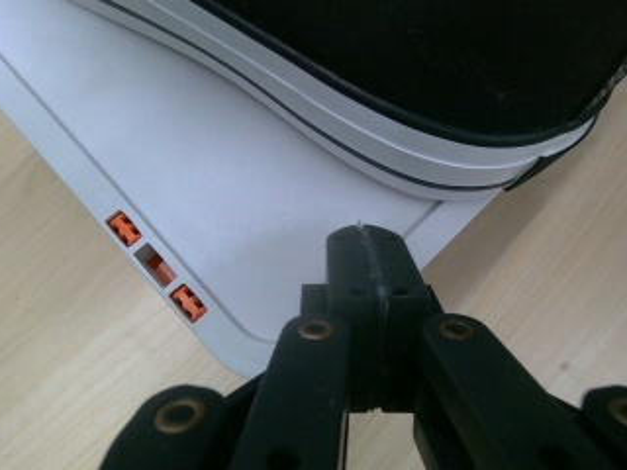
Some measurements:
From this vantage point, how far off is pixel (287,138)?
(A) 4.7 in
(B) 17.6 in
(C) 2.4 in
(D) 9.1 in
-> A
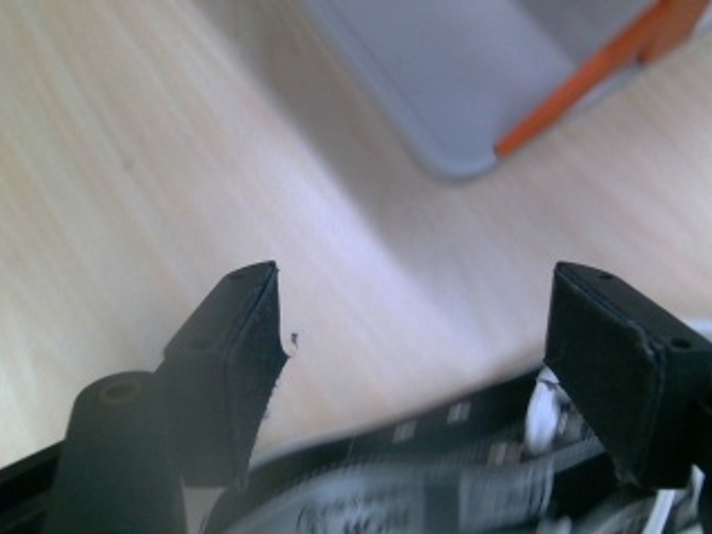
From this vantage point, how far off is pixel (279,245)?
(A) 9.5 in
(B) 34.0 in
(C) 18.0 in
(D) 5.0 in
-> A
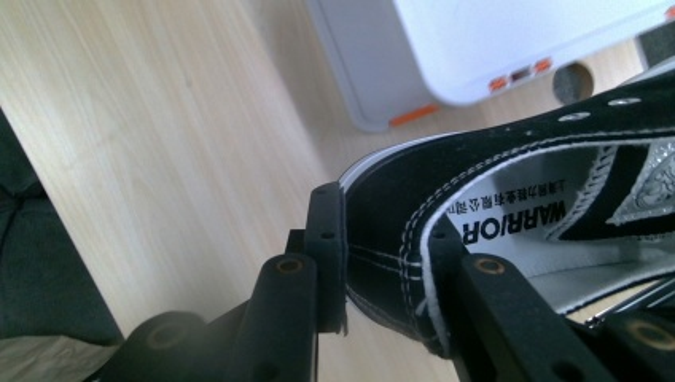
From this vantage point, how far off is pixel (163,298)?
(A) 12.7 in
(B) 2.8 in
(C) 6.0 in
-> A
